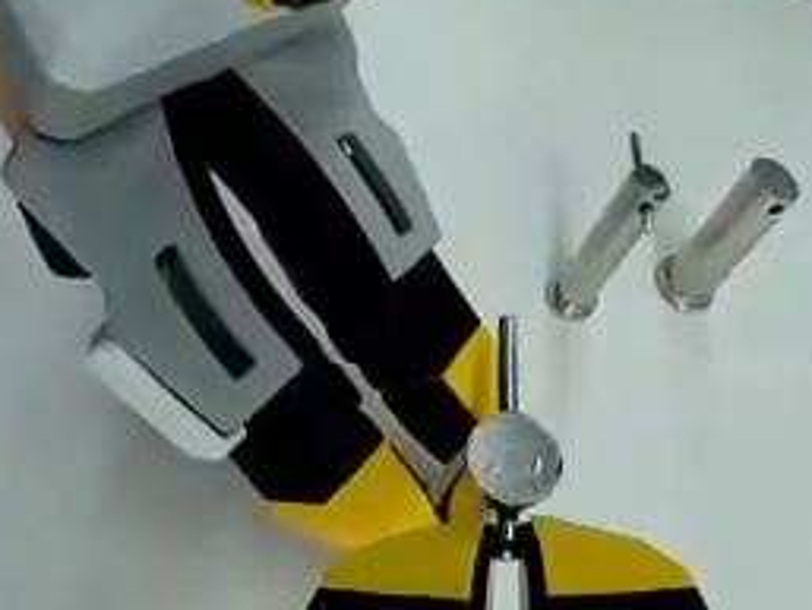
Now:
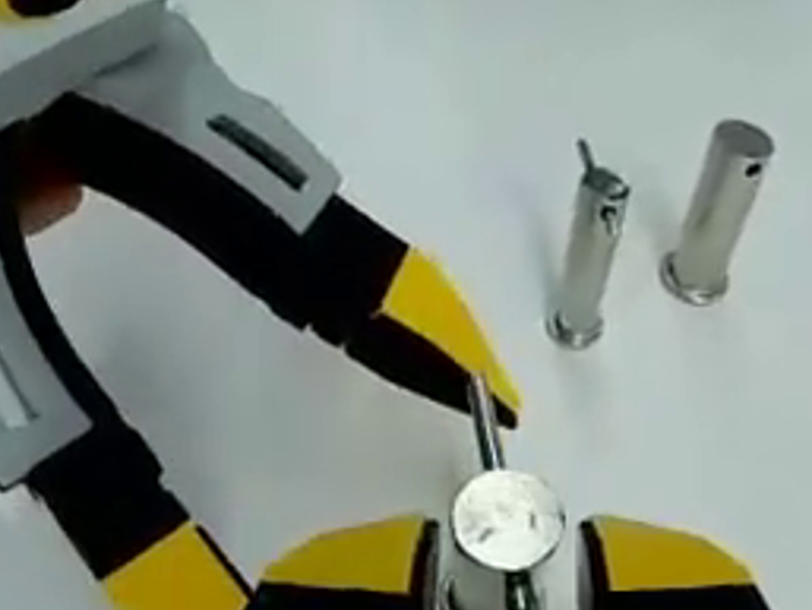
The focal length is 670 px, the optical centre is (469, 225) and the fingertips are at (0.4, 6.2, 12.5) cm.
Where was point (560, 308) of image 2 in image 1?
[563, 277]
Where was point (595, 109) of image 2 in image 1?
[647, 104]
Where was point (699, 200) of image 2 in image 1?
[717, 220]
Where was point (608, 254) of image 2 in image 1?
[628, 244]
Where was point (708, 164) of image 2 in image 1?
[736, 190]
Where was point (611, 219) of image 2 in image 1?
[647, 215]
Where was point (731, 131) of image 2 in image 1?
[766, 168]
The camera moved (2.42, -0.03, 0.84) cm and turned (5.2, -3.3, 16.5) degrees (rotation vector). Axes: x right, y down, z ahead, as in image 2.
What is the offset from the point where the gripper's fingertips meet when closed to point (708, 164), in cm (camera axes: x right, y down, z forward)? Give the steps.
Same point in image 1: (736, 190)
Lens distortion: too large to triangulate
Depth by eye ≈ 19.8 cm
Right of the camera ≈ 7.4 cm
Down from the camera ≈ -1.9 cm
From the fingertips = (right, down, depth) − fingertips = (7.4, -1.9, 19.8) − (0.4, 6.2, 12.5) = (7.0, -8.1, 7.3) cm
Between the fingers? no
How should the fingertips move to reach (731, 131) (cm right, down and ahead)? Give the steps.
Same point in image 1: (766, 168)
Lens distortion: too large to triangulate
Depth by eye ≈ 19.2 cm
Right of the camera ≈ 8.0 cm
Down from the camera ≈ -2.9 cm
From the fingertips = (right, down, depth) − fingertips = (8.0, -2.9, 19.2) − (0.4, 6.2, 12.5) = (7.6, -9.1, 6.7) cm
Between the fingers? no
